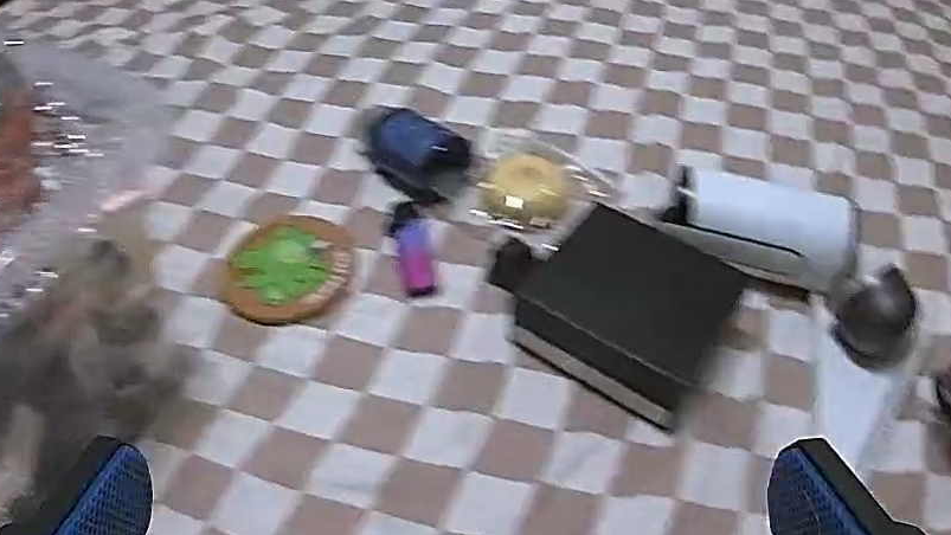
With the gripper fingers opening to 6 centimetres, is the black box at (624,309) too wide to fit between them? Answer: yes
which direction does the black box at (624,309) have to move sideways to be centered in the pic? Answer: left
